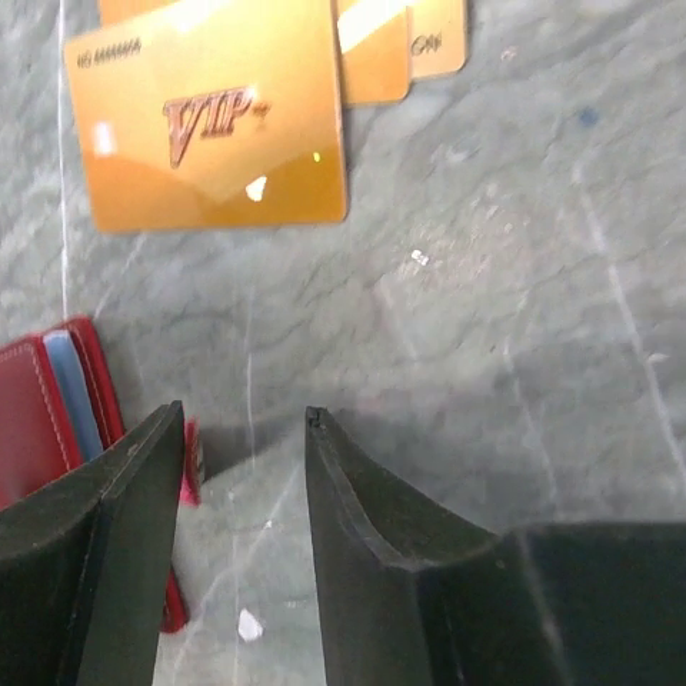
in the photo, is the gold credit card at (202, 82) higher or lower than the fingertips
higher

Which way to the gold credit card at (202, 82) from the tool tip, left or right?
left

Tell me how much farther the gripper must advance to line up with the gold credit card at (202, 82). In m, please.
0.064 meters

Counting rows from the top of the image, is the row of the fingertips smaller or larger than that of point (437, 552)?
smaller

